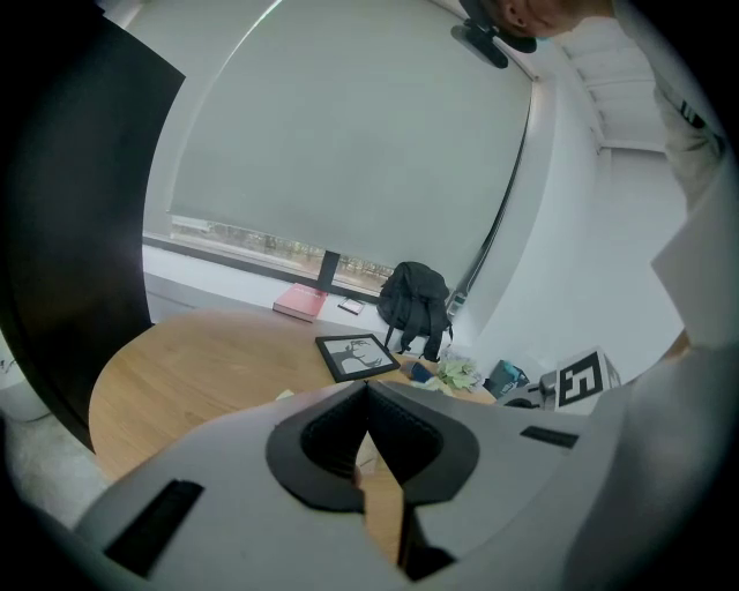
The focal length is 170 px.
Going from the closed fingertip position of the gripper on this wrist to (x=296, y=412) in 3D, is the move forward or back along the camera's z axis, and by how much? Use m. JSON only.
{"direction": "back", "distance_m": 0.043}

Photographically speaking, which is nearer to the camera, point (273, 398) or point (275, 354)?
point (273, 398)

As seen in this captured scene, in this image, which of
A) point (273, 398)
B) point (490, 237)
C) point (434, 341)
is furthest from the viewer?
point (490, 237)

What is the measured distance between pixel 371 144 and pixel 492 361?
1567mm

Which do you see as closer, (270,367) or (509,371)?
(270,367)

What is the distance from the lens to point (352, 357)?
17.34 inches

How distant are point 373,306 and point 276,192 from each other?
75.4 cm

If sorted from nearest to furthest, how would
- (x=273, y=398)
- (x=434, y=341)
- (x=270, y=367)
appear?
(x=273, y=398)
(x=270, y=367)
(x=434, y=341)

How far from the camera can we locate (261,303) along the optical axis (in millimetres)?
626

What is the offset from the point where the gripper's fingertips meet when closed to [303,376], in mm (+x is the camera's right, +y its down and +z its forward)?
(-138, 116, 229)

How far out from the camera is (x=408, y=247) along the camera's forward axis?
34.26 inches

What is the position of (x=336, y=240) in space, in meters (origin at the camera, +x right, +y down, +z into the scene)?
(-0.127, -0.260, 0.772)

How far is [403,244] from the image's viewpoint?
2.807ft

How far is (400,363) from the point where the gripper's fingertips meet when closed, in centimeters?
42.7

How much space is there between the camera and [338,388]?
0.308ft

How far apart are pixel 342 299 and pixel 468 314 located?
83.0cm

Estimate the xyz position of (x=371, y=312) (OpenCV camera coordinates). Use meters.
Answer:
(0.037, 0.082, 0.925)

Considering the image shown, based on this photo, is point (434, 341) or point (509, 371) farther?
point (509, 371)

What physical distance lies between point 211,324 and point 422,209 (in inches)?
37.44

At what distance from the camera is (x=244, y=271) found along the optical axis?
0.799 meters

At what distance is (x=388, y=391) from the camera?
89mm

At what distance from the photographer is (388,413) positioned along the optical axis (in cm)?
8.2

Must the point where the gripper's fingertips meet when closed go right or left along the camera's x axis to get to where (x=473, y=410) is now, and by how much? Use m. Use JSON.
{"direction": "right", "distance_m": 0.042}

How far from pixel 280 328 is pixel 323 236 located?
0.472 meters

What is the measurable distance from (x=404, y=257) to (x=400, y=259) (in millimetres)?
27

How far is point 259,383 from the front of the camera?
0.281 m

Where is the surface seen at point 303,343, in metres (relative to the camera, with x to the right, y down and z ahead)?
(-0.160, 0.122, 0.435)
